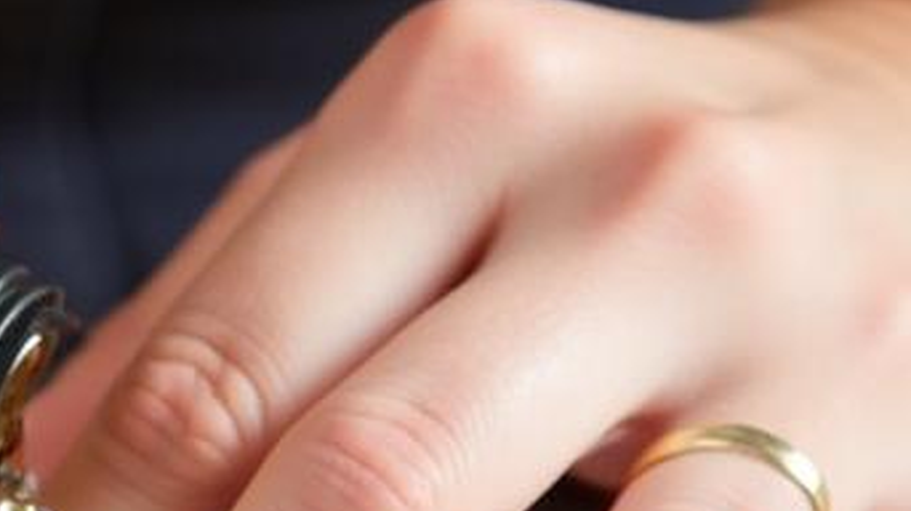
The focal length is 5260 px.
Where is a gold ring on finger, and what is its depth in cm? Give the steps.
Position in the image: (755, 453)
Endpoints: (661, 437), (829, 491)
Apparent span = √((829 - 661)² + (491 - 437)²) = 176 px
Physical span ≈ 2.0 cm
Distance from the camera = focal length · physical span / apparent span = 5260 · 2.0 / 176 = 59.8 cm
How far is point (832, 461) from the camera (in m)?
0.599
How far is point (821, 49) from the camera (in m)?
0.637
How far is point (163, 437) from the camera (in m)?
0.600
